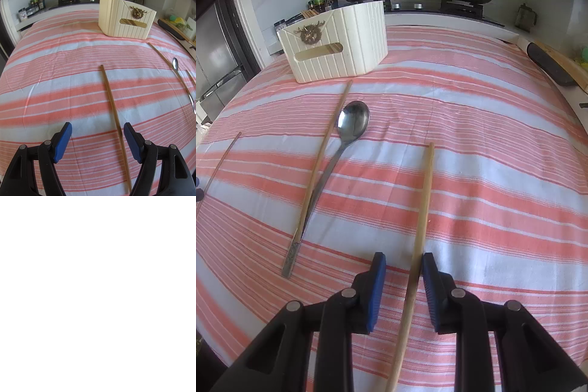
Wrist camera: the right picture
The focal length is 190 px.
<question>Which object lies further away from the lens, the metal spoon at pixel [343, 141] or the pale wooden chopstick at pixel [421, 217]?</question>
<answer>The metal spoon, it's more distant.</answer>
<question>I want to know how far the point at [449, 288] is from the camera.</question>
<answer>That's 2.9 inches.</answer>
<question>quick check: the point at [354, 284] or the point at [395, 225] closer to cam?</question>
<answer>That's the point at [354, 284].</answer>
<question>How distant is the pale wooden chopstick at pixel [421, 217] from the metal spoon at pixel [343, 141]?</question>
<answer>Somewhere around 4.3 inches.</answer>
